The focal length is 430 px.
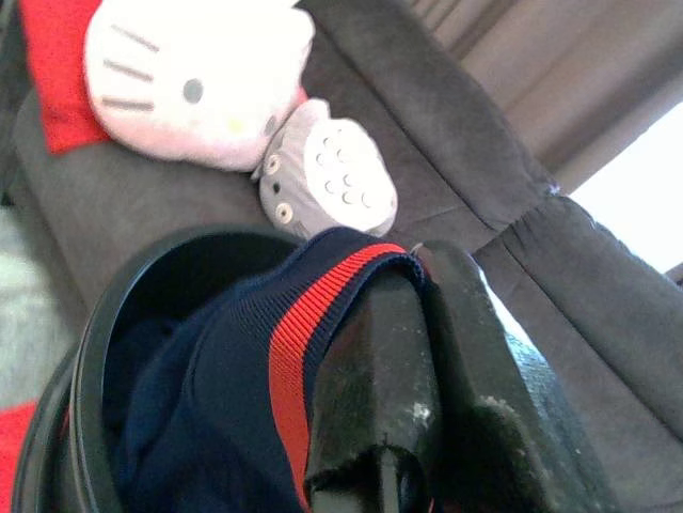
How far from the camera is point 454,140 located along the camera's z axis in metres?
0.986

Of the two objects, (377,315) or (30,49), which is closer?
(377,315)

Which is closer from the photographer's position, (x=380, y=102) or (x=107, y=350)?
(x=107, y=350)

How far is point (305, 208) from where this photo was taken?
797 mm

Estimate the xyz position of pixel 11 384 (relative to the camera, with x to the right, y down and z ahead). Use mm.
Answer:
(-617, 240, 794)

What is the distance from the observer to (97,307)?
208mm

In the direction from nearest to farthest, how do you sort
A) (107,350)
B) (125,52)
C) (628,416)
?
(107,350)
(125,52)
(628,416)

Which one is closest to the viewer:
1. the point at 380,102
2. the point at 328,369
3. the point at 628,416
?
the point at 328,369

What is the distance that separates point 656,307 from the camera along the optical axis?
2.797 ft

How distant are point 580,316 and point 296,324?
956mm

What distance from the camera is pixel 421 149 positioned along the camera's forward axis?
3.308 feet

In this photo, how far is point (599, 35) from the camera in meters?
0.960

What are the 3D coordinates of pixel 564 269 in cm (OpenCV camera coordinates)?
(46.5, 3.3, 91.3)

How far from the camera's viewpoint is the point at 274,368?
0.288 ft

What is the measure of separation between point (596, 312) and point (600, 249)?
0.435 ft

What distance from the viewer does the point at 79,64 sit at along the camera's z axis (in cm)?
65.9

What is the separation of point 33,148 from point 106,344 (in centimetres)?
74.8

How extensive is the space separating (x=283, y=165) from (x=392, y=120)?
35.3cm

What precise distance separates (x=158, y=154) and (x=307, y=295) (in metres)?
0.723

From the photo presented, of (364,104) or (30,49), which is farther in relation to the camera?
(364,104)

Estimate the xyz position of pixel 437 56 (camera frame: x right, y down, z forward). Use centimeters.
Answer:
(22.1, -47.1, 102.3)

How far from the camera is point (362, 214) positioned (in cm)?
80.3

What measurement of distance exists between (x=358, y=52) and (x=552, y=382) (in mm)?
1138
